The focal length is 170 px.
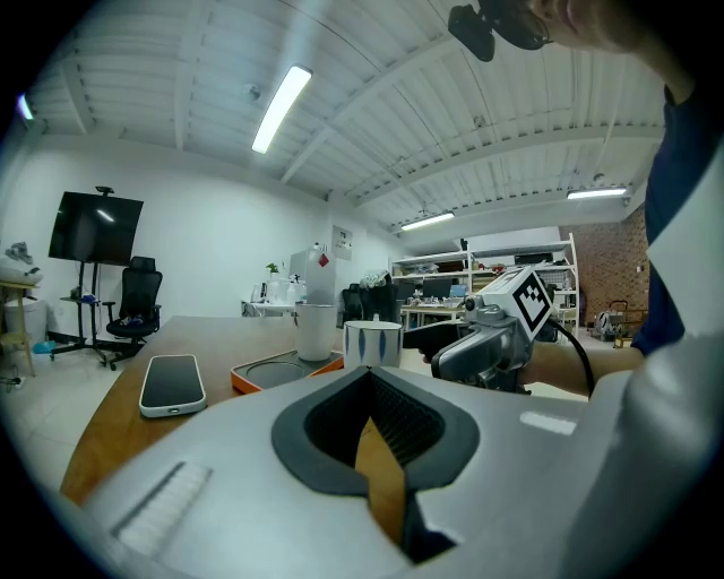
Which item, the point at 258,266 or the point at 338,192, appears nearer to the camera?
the point at 258,266

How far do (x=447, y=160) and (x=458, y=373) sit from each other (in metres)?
2.977

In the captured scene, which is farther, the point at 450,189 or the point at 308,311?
the point at 450,189

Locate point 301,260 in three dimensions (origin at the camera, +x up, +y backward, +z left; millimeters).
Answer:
(367, -2330, 881)

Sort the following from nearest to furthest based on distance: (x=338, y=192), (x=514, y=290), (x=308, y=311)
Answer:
(x=514, y=290) < (x=308, y=311) < (x=338, y=192)

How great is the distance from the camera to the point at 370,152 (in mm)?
2055

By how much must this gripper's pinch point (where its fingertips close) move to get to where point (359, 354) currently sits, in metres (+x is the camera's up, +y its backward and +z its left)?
(-0.029, -0.088, 0.013)

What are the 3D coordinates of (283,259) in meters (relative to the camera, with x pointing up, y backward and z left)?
(0.430, -2.556, 1.275)

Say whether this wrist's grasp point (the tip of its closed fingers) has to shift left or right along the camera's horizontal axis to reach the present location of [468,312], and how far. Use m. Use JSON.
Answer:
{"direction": "right", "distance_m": 0.142}

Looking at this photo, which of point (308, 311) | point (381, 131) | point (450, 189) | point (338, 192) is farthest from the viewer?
point (338, 192)

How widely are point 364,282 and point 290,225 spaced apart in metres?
1.636

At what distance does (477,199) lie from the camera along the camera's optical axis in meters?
2.942

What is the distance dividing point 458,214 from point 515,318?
419.6 cm

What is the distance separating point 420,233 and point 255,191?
4.056m

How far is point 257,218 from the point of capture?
7.419 ft

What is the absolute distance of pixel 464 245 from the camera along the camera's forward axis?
3.805 m

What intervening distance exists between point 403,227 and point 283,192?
266.0 cm

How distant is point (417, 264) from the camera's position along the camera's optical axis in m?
4.321

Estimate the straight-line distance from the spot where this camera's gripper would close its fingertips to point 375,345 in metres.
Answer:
0.086

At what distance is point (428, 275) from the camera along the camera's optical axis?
12.457 ft

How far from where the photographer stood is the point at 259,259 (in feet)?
7.531

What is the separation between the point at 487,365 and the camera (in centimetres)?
13.0

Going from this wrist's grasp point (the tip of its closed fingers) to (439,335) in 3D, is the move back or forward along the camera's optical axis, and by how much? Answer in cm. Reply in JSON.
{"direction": "forward", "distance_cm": 11.8}

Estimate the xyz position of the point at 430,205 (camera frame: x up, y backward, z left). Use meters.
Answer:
(1.805, -3.446, -1.479)

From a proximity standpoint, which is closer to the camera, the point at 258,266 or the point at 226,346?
the point at 226,346

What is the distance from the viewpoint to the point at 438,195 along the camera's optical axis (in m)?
3.034

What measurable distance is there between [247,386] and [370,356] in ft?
0.511
